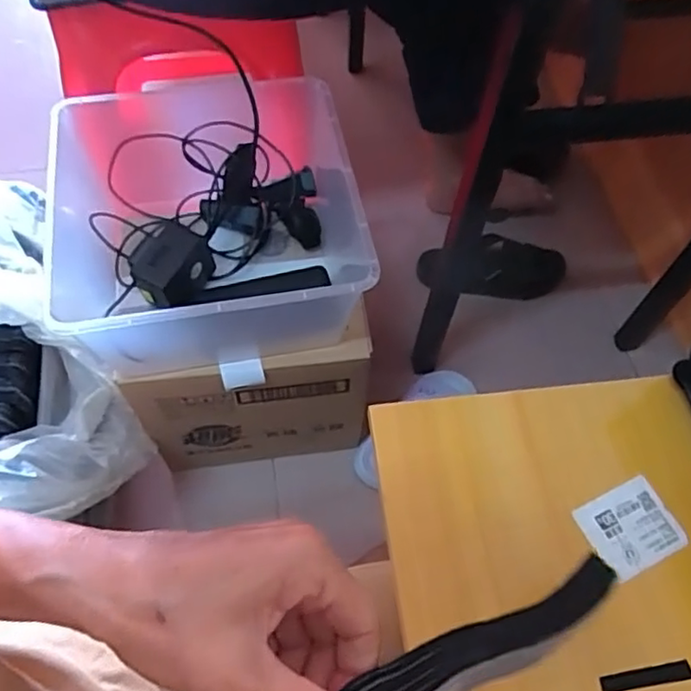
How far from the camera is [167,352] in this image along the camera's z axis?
25.12 inches

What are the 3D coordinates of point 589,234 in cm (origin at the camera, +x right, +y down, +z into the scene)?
(46.1, -21.0, 117.8)

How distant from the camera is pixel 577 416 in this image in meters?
0.438

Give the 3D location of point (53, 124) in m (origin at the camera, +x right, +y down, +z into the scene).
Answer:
(-0.317, -0.240, 0.684)

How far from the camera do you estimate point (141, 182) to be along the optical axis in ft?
2.553

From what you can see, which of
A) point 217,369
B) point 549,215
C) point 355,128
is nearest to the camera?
point 217,369

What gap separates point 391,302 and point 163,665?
1.143m

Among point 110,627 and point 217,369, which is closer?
point 110,627

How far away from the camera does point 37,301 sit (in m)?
0.704

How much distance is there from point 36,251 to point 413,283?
73.0 cm

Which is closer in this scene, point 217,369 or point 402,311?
point 217,369

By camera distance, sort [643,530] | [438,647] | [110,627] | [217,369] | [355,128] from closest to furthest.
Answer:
[110,627], [438,647], [643,530], [217,369], [355,128]

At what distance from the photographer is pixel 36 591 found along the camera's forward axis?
0.221 m

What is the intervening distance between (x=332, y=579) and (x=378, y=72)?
139.9cm

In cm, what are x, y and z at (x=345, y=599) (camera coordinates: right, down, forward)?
(0.0, 9.5, 23.5)

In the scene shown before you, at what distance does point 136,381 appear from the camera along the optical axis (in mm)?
687

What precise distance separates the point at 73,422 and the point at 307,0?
549mm

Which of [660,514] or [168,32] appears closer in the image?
[660,514]

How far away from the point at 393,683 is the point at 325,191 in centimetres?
62.5

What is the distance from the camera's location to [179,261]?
667mm

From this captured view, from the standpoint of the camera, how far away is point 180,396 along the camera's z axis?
2.371 ft

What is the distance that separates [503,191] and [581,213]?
0.166m

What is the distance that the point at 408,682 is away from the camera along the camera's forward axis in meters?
0.240
